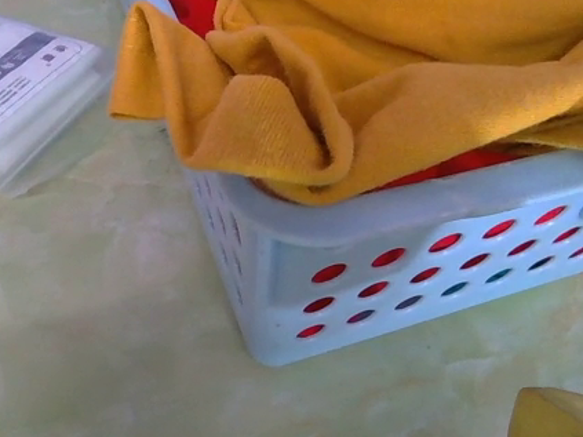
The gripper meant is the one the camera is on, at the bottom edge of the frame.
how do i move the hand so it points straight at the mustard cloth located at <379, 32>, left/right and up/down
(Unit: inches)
Right 1.6 inches / up 2.2 inches.
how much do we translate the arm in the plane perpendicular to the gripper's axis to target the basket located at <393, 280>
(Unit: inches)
Right 1.5 inches / up 0.0 inches.
